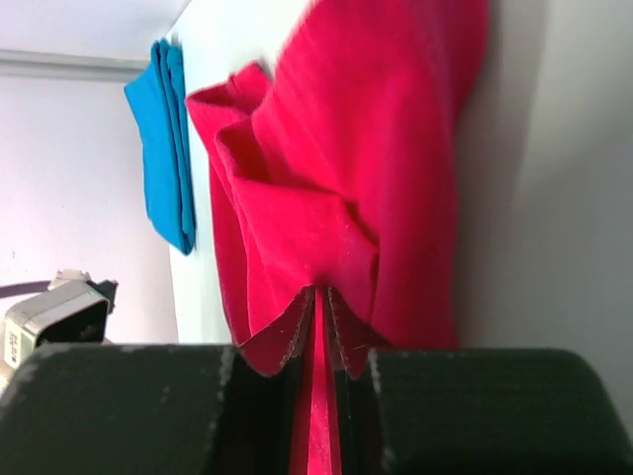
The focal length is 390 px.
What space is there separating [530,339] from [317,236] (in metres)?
0.073

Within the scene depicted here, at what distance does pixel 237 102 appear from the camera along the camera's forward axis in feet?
0.682

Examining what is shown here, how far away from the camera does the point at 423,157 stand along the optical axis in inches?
3.73

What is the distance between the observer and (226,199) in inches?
9.43

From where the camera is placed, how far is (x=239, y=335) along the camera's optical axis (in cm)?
25.7

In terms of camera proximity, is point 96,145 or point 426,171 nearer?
point 426,171

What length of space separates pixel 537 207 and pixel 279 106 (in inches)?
3.29

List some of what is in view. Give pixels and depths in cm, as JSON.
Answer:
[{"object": "crimson t-shirt", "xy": [346, 148], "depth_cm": 11.4}, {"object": "blue t-shirt", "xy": [163, 139], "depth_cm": 42.4}]

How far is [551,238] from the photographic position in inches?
3.53

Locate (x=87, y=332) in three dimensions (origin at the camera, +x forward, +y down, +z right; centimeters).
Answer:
(23.7, 5.8, -13.9)

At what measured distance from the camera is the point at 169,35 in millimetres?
423

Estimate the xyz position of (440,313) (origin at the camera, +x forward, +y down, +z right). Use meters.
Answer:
(0.105, 0.021, 0.036)

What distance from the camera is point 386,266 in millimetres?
104

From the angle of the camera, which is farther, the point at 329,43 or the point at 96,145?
the point at 96,145

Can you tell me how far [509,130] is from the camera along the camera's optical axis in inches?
3.71

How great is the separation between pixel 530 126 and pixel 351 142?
0.153 ft

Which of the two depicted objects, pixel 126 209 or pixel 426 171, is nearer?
pixel 426 171

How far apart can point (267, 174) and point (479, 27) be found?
0.295 ft
